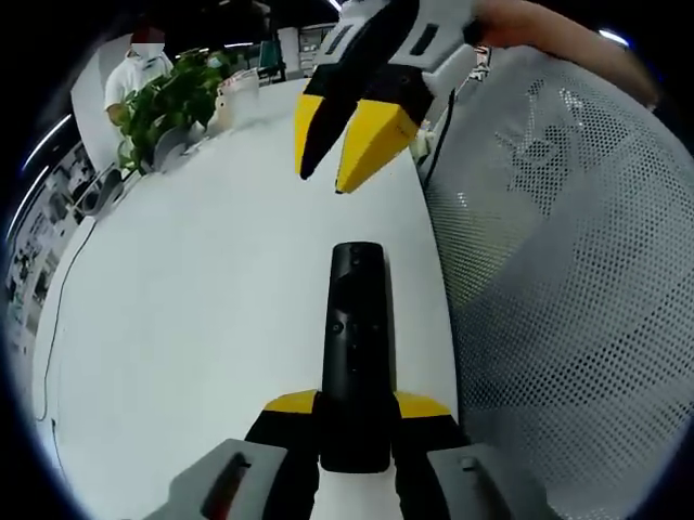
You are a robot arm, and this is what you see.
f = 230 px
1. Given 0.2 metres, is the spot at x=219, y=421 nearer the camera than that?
Yes.
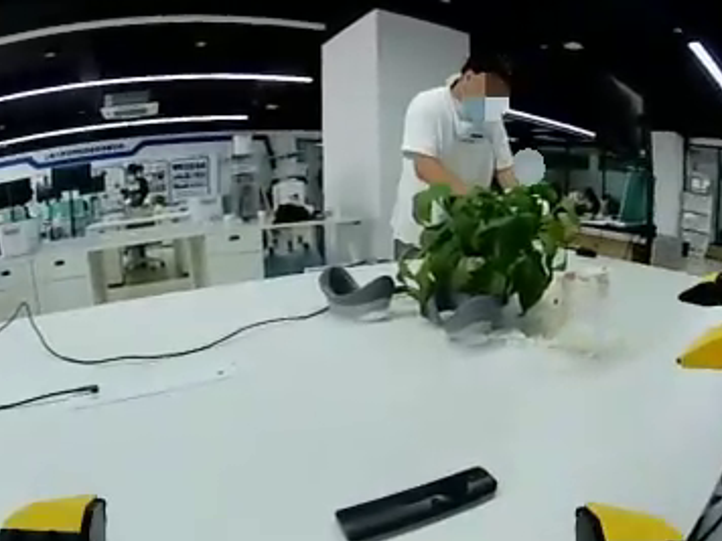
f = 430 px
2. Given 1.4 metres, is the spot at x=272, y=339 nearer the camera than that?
Yes.
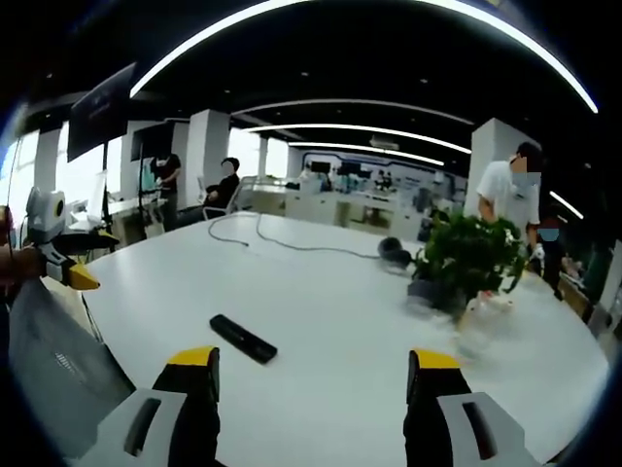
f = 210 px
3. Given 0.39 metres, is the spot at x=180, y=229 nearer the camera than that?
No.
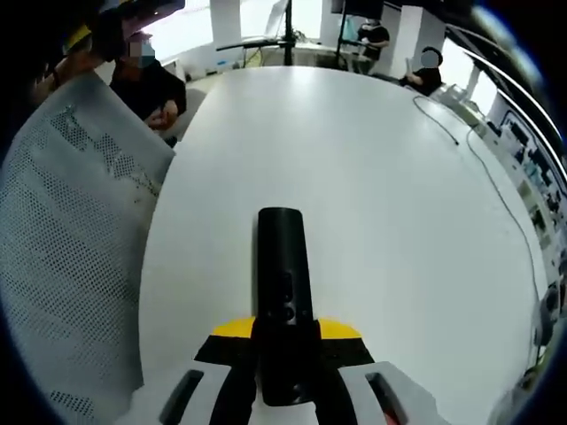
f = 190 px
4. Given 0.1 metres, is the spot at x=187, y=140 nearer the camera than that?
No.
